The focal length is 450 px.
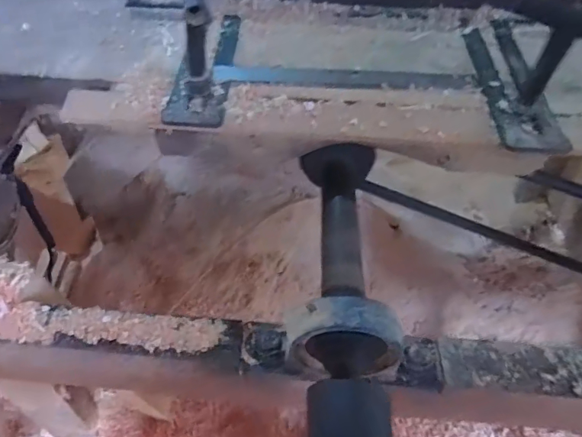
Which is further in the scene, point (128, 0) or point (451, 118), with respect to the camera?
point (128, 0)

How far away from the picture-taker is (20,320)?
409 mm

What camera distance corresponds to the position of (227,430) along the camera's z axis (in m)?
0.778

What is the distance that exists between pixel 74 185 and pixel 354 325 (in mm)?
680

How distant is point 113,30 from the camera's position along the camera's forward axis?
56.1 cm

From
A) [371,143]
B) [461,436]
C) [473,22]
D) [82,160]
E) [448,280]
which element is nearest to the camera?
[371,143]

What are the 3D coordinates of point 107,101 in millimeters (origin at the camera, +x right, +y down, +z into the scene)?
(-199, -127, 472)

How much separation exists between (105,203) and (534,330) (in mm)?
991

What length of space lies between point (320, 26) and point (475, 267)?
859mm

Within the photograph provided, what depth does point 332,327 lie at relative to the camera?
36.5 cm

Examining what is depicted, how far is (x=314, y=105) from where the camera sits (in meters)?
0.492

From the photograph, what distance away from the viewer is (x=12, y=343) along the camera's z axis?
399mm

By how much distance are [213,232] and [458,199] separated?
36.19 inches

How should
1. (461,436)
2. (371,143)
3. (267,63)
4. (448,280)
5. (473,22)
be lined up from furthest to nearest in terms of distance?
(448,280), (461,436), (473,22), (267,63), (371,143)

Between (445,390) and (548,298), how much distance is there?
0.840 metres

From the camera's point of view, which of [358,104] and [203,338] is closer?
[203,338]

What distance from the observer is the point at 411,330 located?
1.062 metres

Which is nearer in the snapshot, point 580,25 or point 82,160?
point 580,25

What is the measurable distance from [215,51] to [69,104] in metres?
0.183

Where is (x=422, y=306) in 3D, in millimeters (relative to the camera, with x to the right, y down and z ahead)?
(287, 198, 1058)

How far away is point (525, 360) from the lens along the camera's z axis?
43.8 centimetres

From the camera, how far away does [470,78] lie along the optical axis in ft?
1.795

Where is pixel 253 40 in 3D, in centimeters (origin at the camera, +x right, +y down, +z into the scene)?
(-5.0, -22.1, 57.1)
